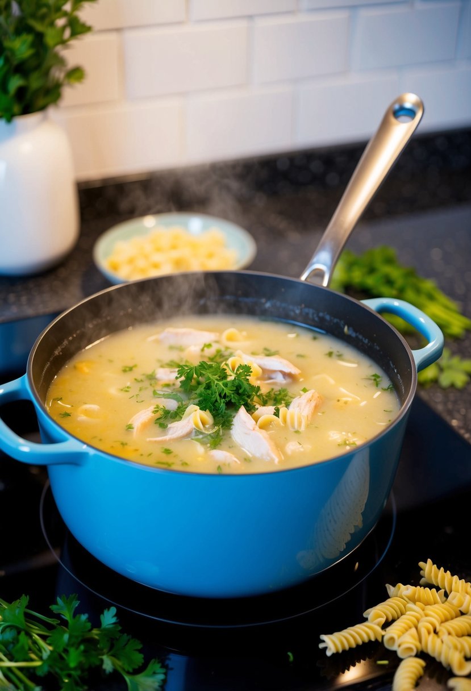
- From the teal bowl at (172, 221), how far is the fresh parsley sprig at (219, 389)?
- ~316 millimetres
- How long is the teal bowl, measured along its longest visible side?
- ~133 millimetres
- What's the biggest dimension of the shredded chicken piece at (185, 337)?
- ~50 millimetres
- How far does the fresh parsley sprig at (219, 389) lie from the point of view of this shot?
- ~740 millimetres
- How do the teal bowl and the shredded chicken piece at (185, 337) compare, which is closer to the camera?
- the shredded chicken piece
